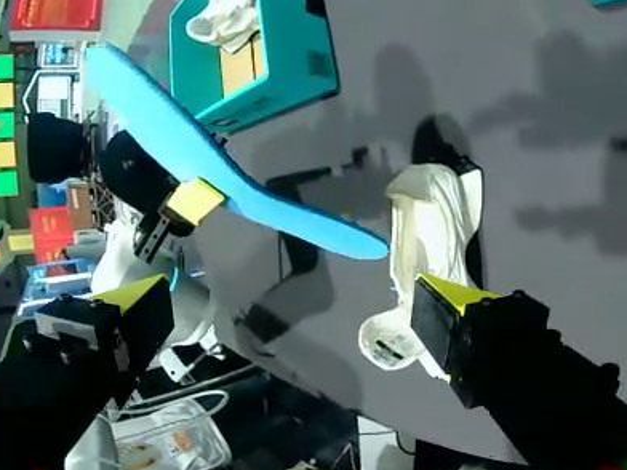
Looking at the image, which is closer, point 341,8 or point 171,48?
point 341,8

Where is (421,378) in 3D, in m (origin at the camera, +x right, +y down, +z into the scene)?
(0.172, 0.238, 0.496)

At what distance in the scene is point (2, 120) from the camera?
14.934 feet

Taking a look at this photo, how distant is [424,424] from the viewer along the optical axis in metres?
0.503

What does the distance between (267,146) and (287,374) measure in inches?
21.38

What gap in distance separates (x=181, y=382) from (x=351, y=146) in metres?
2.089

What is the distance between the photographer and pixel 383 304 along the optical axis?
529mm

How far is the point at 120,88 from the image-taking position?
154 mm

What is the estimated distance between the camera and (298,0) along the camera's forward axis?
0.434 m

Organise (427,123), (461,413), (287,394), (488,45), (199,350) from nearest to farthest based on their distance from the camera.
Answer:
1. (488,45)
2. (427,123)
3. (461,413)
4. (287,394)
5. (199,350)

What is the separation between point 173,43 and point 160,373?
2.178m

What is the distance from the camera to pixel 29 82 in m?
4.760

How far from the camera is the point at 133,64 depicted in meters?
0.141

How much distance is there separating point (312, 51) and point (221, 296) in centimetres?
74.5

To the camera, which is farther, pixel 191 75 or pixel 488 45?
pixel 191 75

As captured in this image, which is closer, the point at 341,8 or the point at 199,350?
the point at 341,8

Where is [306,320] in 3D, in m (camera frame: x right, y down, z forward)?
(-0.013, 0.177, 0.683)

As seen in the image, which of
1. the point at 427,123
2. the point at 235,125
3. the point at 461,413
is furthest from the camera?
the point at 235,125

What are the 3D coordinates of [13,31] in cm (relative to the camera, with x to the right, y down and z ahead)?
(-605.6, -364.3, 380.0)

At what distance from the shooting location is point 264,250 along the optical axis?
2.457ft

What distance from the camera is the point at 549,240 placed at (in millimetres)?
323

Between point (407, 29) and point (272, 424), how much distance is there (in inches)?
70.98
